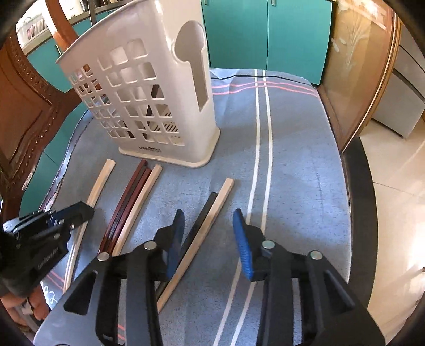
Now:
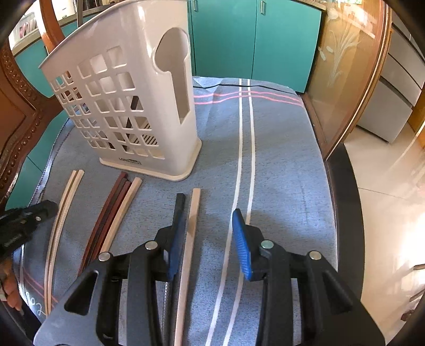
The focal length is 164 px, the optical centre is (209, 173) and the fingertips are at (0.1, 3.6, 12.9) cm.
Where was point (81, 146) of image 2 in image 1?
[98, 138]
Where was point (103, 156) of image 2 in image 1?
[123, 146]
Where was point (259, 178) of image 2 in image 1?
[276, 164]
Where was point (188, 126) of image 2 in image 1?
[207, 114]
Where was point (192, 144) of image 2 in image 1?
[211, 131]
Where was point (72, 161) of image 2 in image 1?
[90, 152]
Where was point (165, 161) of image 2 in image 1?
[185, 148]
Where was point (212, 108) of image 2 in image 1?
[229, 97]
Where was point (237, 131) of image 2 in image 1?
[254, 120]
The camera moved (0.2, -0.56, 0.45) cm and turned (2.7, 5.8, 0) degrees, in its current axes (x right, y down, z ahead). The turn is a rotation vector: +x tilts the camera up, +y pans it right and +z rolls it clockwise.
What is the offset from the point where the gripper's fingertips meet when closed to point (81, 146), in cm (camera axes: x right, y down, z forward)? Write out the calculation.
Same point in image 1: (98, 138)
Lens distortion: too large to triangulate
Depth ≈ 18.8 cm
Right of the camera ≈ -19.4 cm
Down from the camera ≈ -4.0 cm
Offset = (right, down, depth) − fingertips = (-19.4, -4.0, 18.8) − (0.1, 3.6, 12.9) = (-19.5, -7.6, 5.9) cm
If I closed now, would that point be between the fingertips? no
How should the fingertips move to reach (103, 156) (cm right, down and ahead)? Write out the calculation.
Same point in image 1: (123, 146)
Lens distortion: too large to triangulate
Depth ≈ 16.6 cm
Right of the camera ≈ -12.8 cm
Down from the camera ≈ -2.0 cm
Offset = (right, down, depth) − fingertips = (-12.8, -2.0, 16.6) − (0.1, 3.6, 12.9) = (-12.9, -5.6, 3.7) cm
If I closed now, would that point be between the fingertips? no
